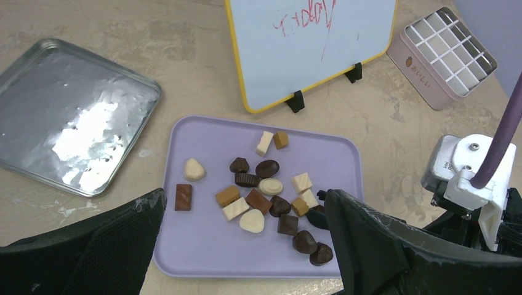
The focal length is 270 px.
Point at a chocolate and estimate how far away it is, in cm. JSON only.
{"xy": [267, 168], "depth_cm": 38.5}
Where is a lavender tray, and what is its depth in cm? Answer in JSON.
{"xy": [205, 248], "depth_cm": 34.7}
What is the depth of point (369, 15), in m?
0.451
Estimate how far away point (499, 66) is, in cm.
66.7
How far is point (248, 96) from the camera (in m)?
0.384
